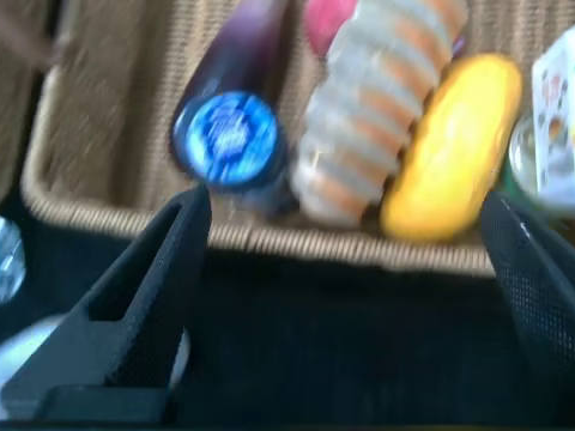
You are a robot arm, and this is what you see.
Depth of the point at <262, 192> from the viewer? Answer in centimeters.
20.6 centimeters.
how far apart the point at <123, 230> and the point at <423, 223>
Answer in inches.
6.3 inches.
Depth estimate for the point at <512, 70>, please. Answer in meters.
0.209 meters.
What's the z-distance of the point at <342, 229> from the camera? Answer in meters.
0.233 meters.
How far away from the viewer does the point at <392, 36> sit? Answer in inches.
7.1 inches.
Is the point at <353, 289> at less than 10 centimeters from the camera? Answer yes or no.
No.
